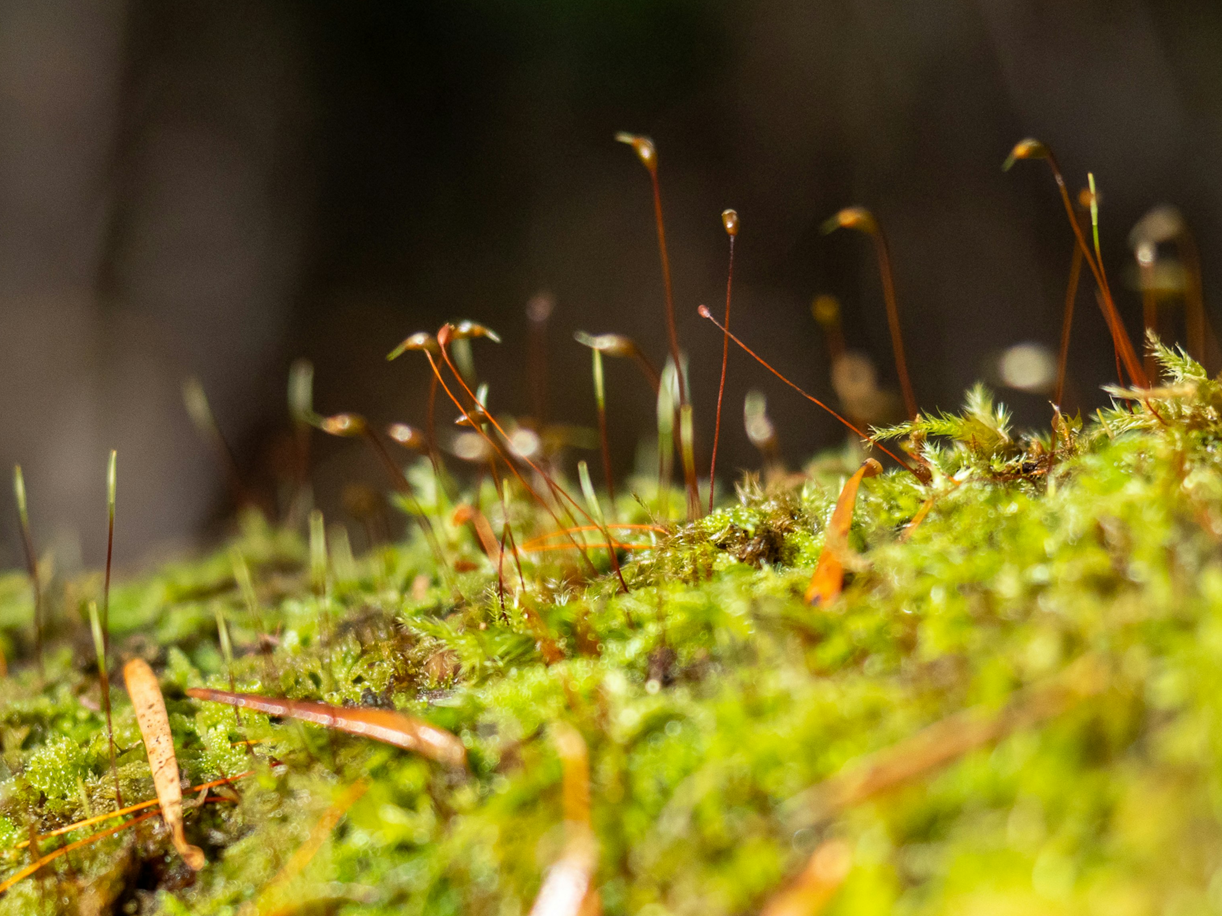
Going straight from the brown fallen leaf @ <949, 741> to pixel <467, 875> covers 2 cm.
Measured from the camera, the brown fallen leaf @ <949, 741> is 4 cm away.
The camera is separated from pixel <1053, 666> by 4 cm.
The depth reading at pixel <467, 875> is 4 cm.
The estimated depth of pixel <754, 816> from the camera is 4 cm.
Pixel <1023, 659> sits 4 cm from the camera.
